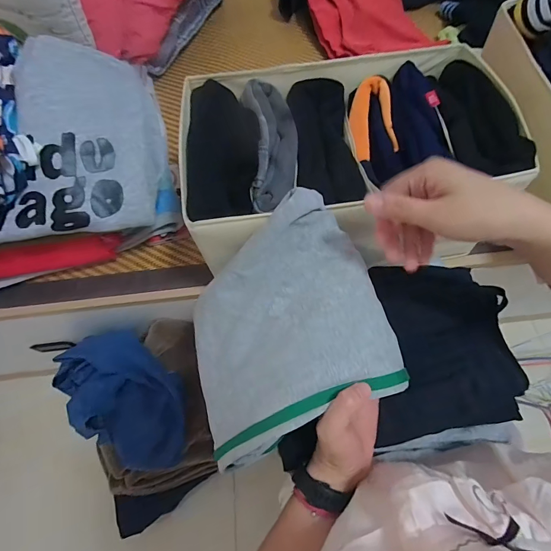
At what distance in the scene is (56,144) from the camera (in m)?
0.43

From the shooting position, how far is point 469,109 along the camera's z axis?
463 millimetres

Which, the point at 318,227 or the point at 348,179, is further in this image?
the point at 348,179

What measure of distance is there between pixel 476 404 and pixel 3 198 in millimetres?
586

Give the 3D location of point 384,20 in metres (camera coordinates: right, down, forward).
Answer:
(0.237, -0.553, 0.723)

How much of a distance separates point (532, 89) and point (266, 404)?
1.709 ft

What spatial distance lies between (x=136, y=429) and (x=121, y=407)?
4.2 centimetres

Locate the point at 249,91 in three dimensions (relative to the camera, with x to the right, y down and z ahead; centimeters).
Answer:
(-3.5, -25.3, 46.9)

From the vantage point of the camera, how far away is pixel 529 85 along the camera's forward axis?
1.452ft

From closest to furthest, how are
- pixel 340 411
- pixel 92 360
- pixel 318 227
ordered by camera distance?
pixel 340 411
pixel 318 227
pixel 92 360

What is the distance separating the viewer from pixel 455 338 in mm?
356

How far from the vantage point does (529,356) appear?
0.80 meters

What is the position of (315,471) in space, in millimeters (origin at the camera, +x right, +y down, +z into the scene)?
(35, 171, 307)

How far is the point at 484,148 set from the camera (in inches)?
16.48

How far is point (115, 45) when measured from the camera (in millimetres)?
641

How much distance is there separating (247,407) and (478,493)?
19.0 centimetres

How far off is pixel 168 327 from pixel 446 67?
60.8 cm

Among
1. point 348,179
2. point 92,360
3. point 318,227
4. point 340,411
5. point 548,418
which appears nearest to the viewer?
point 340,411

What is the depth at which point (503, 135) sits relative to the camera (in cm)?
41.7

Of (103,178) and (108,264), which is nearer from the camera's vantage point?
(103,178)

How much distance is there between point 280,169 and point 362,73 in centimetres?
20.6

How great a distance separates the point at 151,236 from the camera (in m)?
0.58

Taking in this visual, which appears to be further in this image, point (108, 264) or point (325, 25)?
point (325, 25)
